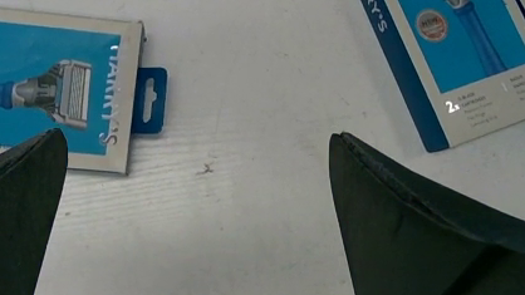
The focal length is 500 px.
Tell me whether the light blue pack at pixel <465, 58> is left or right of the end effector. right
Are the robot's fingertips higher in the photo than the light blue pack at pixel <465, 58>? no
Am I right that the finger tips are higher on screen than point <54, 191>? yes
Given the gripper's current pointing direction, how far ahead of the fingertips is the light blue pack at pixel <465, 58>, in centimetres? 18.5
